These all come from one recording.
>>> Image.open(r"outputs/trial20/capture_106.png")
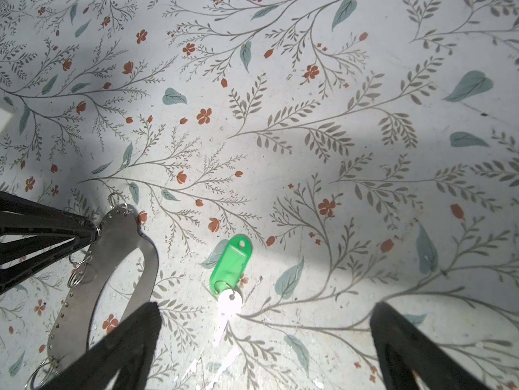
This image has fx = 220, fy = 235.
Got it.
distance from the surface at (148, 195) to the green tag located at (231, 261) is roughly 10.6 centimetres
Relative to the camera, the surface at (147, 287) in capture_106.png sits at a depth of 20.2 centimetres.
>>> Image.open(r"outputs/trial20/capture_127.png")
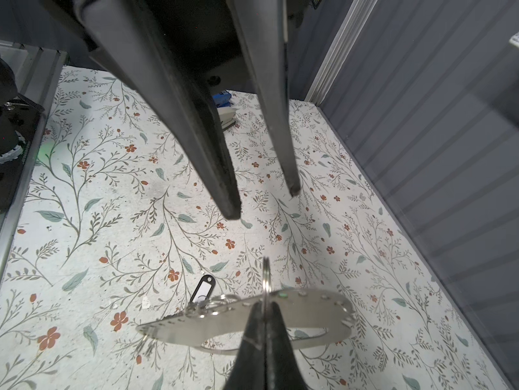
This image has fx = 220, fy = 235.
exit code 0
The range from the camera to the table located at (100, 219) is 33.2 centimetres.
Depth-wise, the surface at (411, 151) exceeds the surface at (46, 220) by 23.3 centimetres.
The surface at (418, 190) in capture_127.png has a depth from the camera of 53.5 centimetres.
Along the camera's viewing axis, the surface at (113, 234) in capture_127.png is 32.6 centimetres out.
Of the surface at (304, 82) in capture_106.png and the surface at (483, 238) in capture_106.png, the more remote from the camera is the surface at (304, 82) in capture_106.png.
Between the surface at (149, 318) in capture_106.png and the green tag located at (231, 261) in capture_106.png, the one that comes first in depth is the surface at (149, 318) in capture_106.png.
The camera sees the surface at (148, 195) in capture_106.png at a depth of 21.9 centimetres.
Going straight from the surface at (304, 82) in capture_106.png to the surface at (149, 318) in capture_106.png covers 19.3 centimetres.
